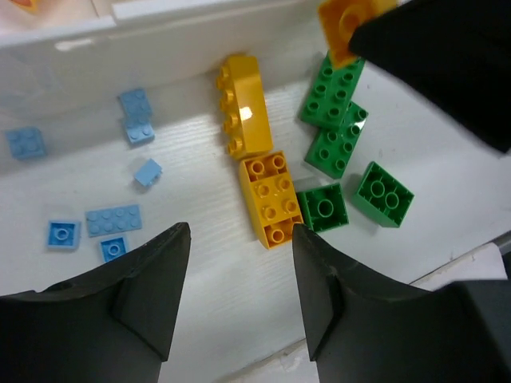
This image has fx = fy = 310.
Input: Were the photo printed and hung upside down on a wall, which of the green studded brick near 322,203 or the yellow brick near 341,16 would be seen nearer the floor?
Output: the yellow brick
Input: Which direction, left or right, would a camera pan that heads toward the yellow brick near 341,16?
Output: right
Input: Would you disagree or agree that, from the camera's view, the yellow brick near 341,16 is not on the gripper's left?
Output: agree
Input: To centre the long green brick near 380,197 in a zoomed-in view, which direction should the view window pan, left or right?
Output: right
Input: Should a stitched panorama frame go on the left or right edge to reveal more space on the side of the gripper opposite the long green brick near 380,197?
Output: left
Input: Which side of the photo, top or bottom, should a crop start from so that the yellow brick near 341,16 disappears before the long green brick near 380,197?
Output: top
